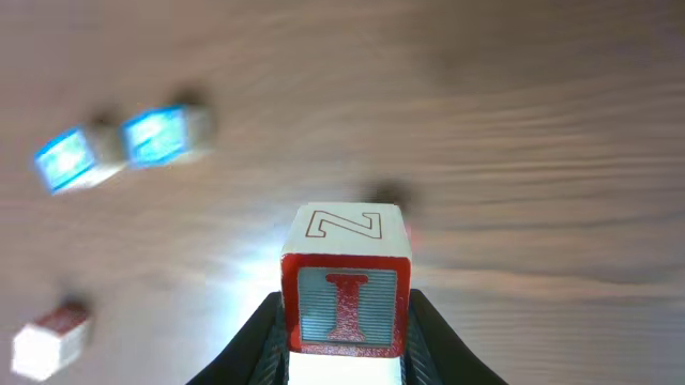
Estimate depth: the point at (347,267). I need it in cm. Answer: about 7.6 cm
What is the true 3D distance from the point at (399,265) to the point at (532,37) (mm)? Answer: about 190 mm
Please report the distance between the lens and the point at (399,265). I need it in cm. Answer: about 7.5 cm
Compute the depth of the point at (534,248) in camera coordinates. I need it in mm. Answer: about 214 mm
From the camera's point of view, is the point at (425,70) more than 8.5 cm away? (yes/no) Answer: yes
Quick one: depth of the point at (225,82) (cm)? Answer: about 23.4 cm
